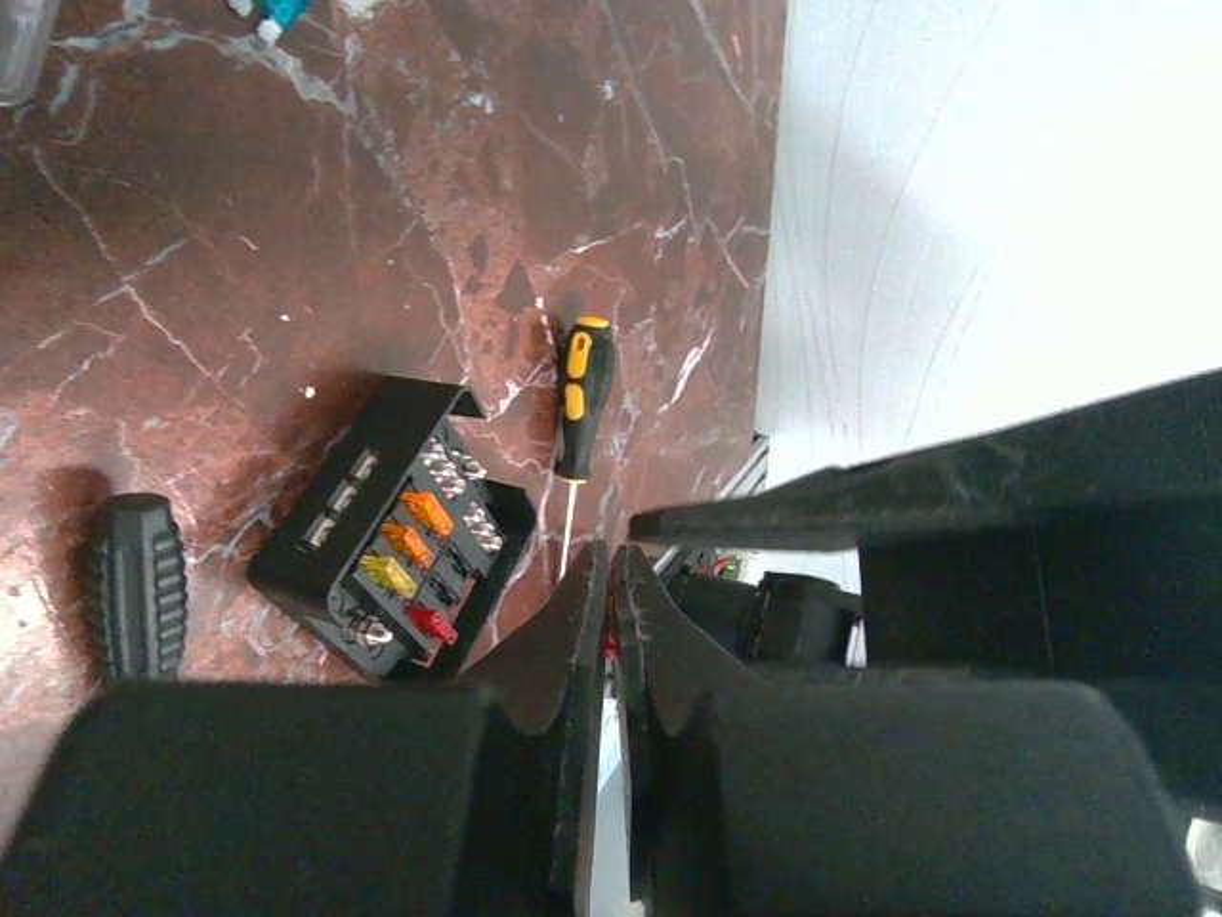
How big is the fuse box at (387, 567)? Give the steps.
Actual size ≈ 8.3 cm
Edges: (331, 648), (469, 453)
Size in the image = √((469 − 331)² + (648 − 453)²) = 239 px
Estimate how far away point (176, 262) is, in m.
0.186
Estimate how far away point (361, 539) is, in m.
0.218
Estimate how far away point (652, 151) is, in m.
0.431
